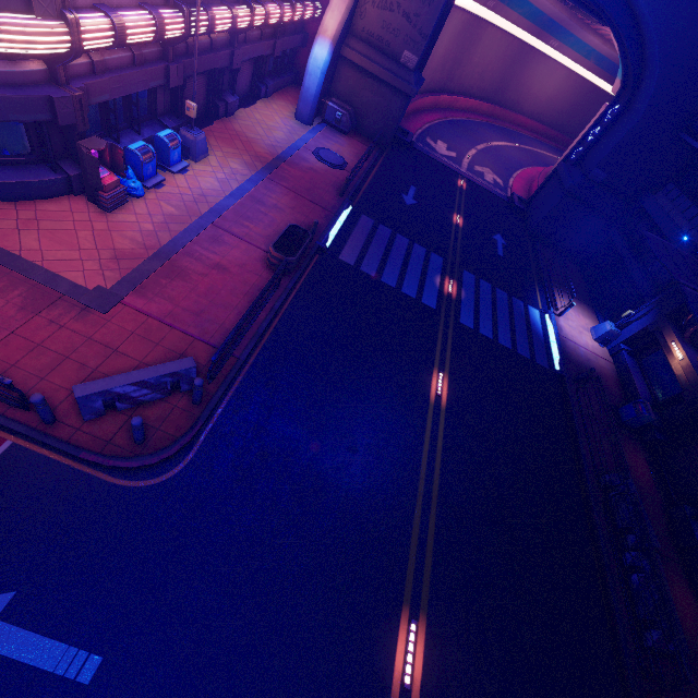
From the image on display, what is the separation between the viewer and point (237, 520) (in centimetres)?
809

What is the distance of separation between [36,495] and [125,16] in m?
13.0

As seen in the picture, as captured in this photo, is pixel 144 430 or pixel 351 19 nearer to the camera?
pixel 144 430

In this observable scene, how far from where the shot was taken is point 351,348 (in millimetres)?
12633

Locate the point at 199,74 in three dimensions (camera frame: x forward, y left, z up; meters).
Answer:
(15.95, 6.85, 12.54)

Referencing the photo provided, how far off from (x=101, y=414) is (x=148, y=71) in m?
12.3

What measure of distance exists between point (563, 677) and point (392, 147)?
1145 inches

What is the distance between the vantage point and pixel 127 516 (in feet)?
24.2

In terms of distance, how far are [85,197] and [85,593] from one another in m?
11.7

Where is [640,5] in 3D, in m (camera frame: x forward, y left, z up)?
(18.03, -15.07, 17.72)

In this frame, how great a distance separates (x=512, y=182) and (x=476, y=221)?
13.0 metres

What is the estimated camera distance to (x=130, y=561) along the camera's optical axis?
275 inches

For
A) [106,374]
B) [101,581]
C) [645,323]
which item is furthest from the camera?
[645,323]

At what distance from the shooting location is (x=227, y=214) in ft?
46.1

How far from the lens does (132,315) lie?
32.4ft

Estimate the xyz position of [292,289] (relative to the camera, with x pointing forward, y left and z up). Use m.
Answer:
(13.25, 2.13, 2.26)

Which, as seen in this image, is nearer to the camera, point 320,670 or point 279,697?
point 279,697

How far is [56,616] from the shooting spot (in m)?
6.17

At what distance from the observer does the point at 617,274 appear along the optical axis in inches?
886

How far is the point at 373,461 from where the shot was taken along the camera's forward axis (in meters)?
10.3

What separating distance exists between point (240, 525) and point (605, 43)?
203ft

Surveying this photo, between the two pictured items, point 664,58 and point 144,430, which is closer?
point 144,430

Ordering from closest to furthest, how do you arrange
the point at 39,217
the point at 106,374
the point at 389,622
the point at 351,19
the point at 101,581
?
the point at 101,581
the point at 389,622
the point at 106,374
the point at 39,217
the point at 351,19
